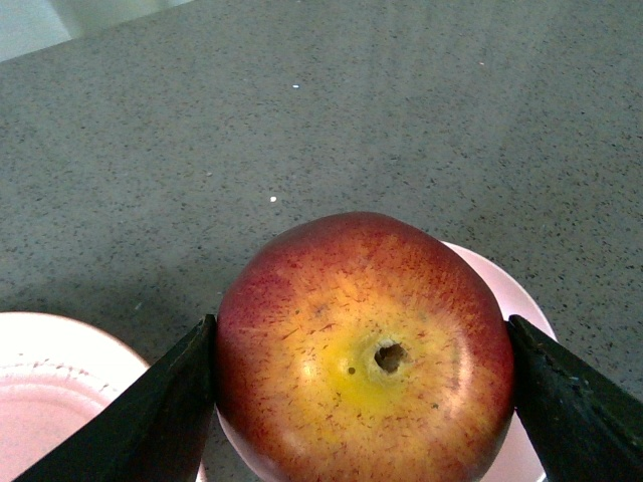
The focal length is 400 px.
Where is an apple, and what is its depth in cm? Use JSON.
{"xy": [365, 355], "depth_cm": 7.8}
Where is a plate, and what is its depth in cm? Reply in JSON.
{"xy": [65, 369], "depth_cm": 19.9}
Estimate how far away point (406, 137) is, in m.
0.302
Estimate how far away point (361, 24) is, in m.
0.380
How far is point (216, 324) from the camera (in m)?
0.095
